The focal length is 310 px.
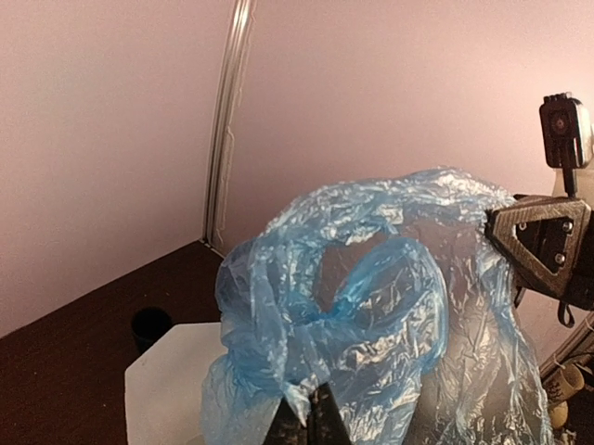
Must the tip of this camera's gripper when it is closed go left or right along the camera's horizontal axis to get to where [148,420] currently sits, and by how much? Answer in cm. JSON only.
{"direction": "left", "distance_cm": 15.2}

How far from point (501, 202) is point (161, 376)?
341mm

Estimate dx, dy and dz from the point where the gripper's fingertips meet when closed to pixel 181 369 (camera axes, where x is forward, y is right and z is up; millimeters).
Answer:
(208, -136, -98)

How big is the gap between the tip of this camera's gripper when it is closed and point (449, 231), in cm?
11.0

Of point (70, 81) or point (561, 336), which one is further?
point (561, 336)

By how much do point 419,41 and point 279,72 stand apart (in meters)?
0.332

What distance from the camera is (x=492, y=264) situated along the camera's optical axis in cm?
15.5

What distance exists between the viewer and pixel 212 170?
86.7cm

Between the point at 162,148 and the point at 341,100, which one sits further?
the point at 162,148

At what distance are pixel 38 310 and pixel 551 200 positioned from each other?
0.893 metres

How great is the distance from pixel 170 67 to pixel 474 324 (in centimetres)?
73.2

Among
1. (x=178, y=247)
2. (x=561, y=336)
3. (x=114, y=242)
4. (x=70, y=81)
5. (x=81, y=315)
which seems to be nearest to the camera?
(x=70, y=81)

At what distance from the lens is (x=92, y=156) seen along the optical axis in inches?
21.19

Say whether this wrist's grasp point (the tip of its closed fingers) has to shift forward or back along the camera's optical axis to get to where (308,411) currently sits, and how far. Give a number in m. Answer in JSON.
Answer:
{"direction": "back", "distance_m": 0.021}

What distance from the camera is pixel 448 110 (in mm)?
512

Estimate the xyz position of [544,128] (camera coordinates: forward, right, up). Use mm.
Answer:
(172, 174, 75)

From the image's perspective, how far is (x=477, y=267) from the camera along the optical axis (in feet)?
0.514

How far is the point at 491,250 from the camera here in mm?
155

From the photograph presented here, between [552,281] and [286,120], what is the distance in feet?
2.171

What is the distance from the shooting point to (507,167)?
48.7 centimetres

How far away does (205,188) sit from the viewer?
0.894m

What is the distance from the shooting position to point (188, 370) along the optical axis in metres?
0.304

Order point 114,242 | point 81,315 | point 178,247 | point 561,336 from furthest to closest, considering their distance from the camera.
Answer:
point 178,247
point 114,242
point 81,315
point 561,336

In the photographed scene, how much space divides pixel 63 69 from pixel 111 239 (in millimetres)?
418

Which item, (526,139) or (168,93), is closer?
(526,139)

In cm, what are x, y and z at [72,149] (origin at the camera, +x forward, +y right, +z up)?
(49.3, -46.4, 16.4)

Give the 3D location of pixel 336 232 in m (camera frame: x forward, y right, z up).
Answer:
(0.125, 0.013, 0.000)
